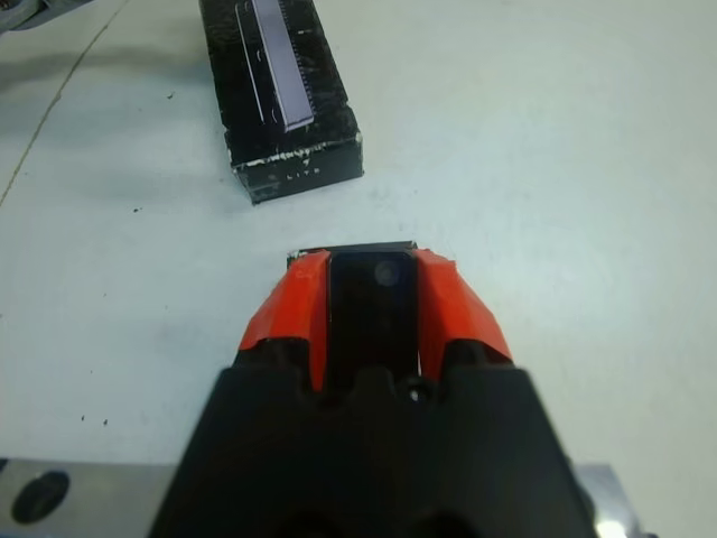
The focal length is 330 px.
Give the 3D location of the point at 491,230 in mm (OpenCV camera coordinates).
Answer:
(56, -27, 153)

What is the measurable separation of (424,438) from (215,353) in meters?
0.111

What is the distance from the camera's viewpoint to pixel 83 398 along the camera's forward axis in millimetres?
130

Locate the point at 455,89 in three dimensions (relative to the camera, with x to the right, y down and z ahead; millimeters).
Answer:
(46, -107, 178)

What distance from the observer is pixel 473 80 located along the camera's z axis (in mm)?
180

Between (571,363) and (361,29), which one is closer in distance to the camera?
(571,363)

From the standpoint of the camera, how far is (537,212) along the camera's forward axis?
0.511ft

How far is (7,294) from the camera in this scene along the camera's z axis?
14.4 centimetres

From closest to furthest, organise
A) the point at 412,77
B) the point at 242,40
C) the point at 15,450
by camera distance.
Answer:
the point at 15,450
the point at 242,40
the point at 412,77

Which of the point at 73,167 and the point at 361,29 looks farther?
the point at 361,29

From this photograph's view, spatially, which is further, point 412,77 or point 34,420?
point 412,77

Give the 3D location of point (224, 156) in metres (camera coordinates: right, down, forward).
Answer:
(-0.072, -0.066, 0.165)

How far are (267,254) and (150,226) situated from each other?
57 millimetres

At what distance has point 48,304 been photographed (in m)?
0.142

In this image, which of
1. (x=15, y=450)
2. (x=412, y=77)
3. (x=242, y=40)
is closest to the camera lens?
(x=15, y=450)

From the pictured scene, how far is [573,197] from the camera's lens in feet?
0.518

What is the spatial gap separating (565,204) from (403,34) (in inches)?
5.24

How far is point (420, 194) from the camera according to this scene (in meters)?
0.159

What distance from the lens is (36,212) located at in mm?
156

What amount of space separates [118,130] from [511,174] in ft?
0.657

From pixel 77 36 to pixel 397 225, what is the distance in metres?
0.229

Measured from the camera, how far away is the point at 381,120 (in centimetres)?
17.2

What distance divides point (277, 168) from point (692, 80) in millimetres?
237
